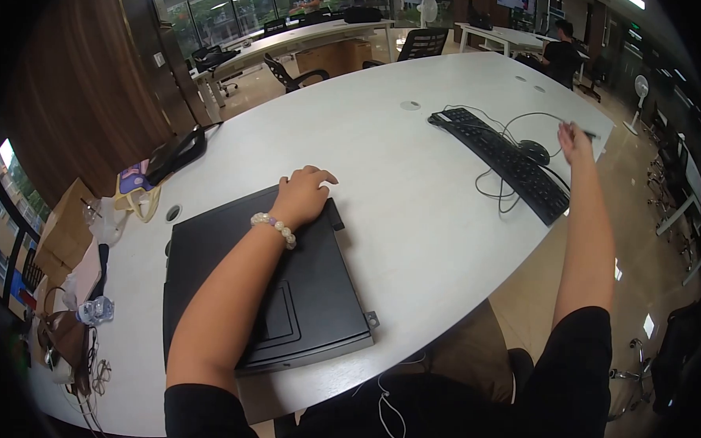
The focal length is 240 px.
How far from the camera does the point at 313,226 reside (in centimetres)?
34.4

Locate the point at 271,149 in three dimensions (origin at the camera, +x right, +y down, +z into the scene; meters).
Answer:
(-0.223, -0.197, 0.639)

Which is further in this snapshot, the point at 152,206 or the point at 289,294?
the point at 152,206

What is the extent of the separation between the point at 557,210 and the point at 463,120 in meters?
0.356

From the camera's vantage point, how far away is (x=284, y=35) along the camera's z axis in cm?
202.4

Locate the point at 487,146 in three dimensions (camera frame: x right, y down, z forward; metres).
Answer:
(0.337, -0.177, 0.505)

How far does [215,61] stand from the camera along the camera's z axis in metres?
1.760

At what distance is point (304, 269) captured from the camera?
1.010 ft

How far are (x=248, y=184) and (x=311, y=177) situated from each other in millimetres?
299

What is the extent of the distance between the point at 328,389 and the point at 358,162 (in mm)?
468

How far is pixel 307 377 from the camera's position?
0.295 m

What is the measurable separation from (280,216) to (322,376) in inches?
9.37

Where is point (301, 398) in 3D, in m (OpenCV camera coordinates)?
(-0.072, 0.265, 0.277)

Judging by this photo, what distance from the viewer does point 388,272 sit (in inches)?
15.10

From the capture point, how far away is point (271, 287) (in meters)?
0.296

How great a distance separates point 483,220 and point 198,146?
865mm

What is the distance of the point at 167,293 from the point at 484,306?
73.5 centimetres

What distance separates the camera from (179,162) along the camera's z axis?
651mm

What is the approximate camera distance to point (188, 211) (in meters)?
0.537
